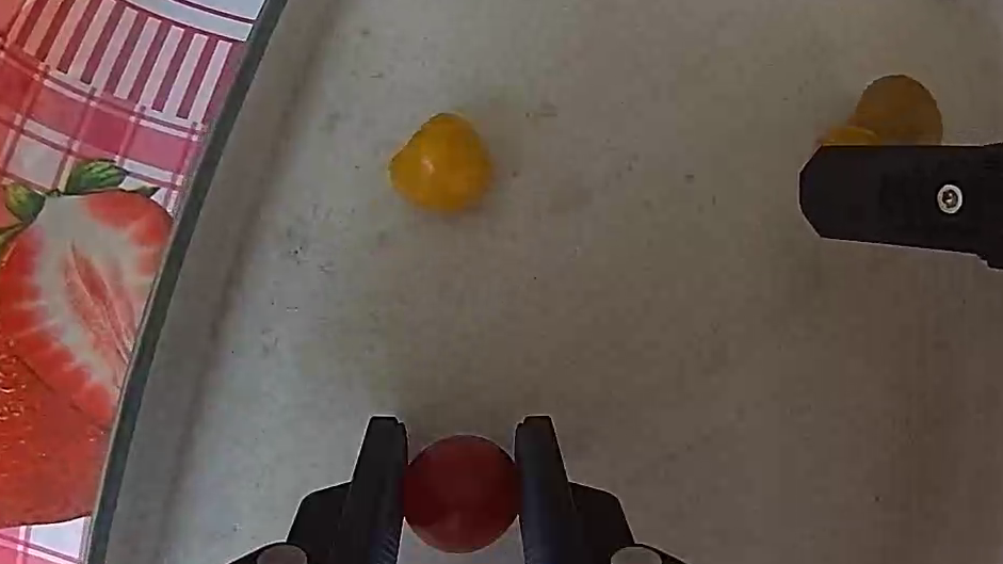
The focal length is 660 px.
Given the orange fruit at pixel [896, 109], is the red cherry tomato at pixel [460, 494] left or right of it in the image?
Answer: left
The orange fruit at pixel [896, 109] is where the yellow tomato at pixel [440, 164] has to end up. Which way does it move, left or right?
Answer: right
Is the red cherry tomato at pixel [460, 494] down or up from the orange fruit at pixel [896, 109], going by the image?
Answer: down
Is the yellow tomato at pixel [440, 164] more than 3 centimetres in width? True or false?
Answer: false
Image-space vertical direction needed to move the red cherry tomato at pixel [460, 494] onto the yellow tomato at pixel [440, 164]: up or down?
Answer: up
